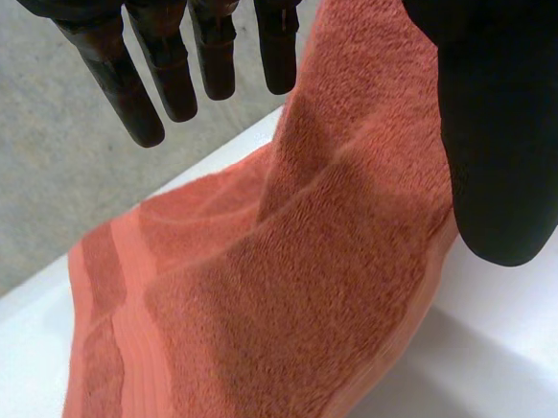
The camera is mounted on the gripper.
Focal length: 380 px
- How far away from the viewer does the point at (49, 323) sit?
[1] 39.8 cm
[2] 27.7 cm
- 1
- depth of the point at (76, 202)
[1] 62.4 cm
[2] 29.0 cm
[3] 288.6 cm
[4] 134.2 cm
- 1
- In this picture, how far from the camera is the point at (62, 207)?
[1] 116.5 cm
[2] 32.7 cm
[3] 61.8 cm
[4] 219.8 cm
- 3
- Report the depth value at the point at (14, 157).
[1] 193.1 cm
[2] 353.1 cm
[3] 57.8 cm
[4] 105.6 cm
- 3
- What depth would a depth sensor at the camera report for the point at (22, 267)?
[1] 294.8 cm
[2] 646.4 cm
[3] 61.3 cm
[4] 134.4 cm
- 3
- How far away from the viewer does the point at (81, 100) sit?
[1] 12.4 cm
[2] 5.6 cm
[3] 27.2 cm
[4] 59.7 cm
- 4
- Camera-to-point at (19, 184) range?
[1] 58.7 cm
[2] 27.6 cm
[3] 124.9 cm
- 1
